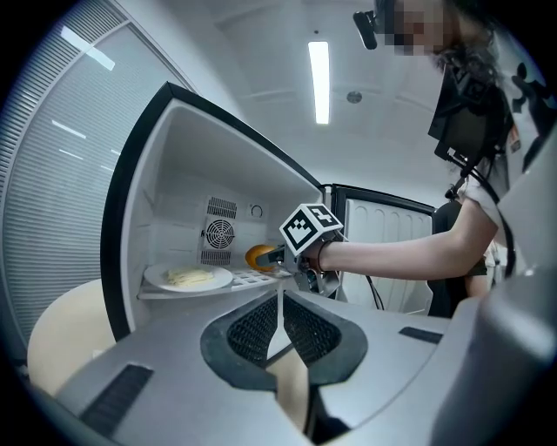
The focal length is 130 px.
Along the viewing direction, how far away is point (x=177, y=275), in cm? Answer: 17 cm
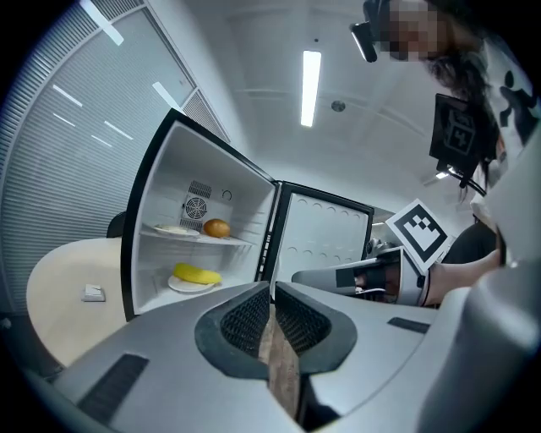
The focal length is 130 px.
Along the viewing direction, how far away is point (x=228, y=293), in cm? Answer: 8 cm
